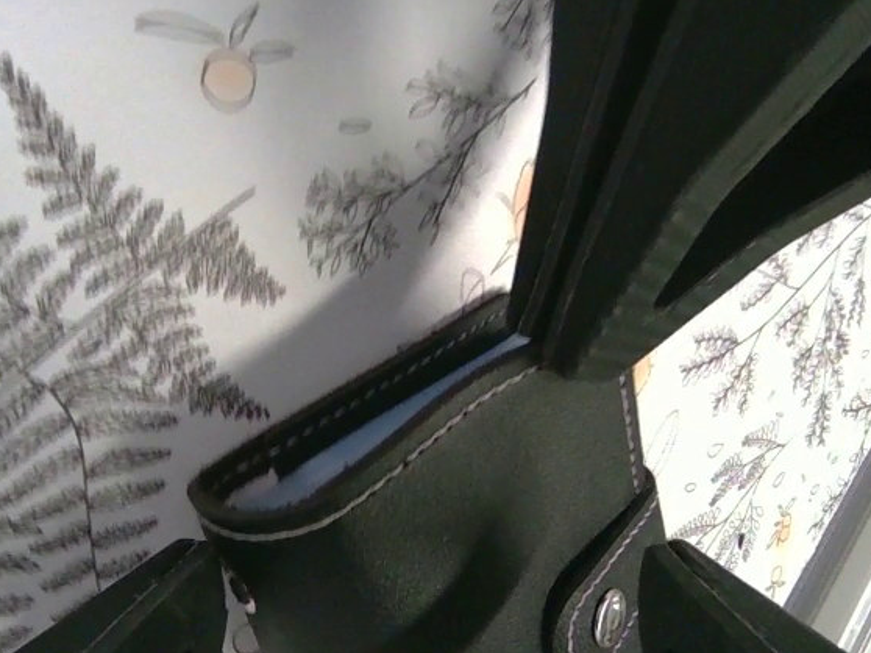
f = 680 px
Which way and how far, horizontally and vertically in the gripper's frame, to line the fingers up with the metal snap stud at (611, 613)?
3.1 cm to the right and 2.4 cm down.
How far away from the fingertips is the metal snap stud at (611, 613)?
4.2 cm.
